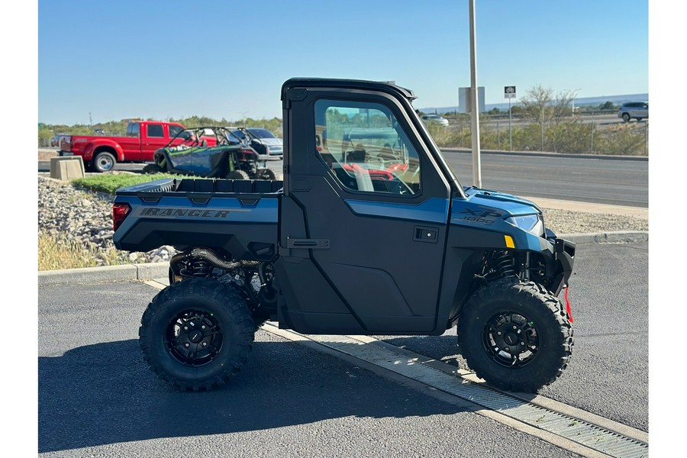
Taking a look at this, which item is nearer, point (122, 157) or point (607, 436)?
point (607, 436)

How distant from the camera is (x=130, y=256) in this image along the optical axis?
10250 mm

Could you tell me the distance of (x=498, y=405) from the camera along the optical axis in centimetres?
518

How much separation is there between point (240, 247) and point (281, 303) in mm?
507

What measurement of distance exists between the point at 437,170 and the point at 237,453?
7.53ft

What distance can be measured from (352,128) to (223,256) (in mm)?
1433

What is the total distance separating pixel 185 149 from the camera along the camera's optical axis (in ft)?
67.1

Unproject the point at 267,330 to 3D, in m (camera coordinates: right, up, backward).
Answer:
(-0.72, -0.96, -7.26)

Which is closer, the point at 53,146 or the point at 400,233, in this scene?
the point at 400,233

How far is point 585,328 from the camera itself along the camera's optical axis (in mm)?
7039

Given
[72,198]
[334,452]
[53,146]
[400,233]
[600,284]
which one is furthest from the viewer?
[53,146]

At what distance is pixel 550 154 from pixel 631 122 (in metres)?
20.1

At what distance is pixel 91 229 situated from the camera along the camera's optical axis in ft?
42.0

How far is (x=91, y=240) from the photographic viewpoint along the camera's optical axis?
1191 centimetres

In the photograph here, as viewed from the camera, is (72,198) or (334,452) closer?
(334,452)

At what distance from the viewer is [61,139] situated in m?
28.4

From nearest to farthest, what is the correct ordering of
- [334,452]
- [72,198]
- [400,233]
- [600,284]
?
1. [334,452]
2. [400,233]
3. [600,284]
4. [72,198]

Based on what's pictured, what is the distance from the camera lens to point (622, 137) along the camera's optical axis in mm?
37375

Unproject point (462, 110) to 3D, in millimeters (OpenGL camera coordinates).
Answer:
(2351, 2351, -15148)

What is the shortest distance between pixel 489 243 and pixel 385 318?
0.91 m

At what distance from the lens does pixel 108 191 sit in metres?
18.5

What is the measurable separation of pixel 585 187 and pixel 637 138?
56.4 feet

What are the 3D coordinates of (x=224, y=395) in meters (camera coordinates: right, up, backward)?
(-0.85, -1.19, -5.47)
